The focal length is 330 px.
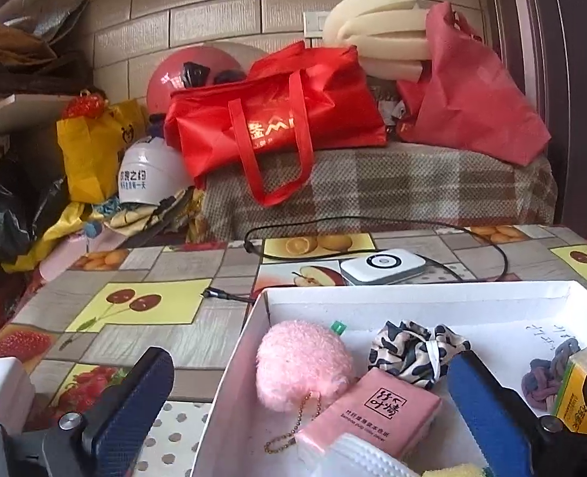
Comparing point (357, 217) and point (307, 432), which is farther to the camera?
point (357, 217)

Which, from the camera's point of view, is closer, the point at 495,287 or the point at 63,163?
the point at 495,287

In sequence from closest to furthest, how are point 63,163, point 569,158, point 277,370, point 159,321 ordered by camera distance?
point 277,370, point 159,321, point 569,158, point 63,163

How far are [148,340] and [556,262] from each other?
503 mm

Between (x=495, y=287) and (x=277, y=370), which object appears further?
(x=495, y=287)

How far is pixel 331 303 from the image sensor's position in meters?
0.259

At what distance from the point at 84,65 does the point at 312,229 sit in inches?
34.60

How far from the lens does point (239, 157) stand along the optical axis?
55.1cm

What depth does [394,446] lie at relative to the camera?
12.9cm

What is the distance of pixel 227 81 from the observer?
65.3 cm

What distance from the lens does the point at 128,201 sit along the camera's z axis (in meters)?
0.691

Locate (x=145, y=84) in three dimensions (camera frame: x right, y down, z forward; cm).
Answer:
(-44.0, -46.0, 83.7)

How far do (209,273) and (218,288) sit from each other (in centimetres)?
5.1

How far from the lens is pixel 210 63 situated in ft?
2.127

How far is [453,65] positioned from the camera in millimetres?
506

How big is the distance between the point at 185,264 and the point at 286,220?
0.233m

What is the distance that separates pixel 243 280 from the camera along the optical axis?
387mm

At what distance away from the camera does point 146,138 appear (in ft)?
2.296

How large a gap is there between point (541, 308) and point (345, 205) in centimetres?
40.5

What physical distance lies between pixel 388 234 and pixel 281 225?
0.614 ft

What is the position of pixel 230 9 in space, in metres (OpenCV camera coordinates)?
(-0.186, -0.657, 0.772)

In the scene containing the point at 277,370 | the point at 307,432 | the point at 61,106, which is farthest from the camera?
the point at 61,106

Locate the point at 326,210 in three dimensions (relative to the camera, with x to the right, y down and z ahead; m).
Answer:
(0.061, -0.052, 0.605)
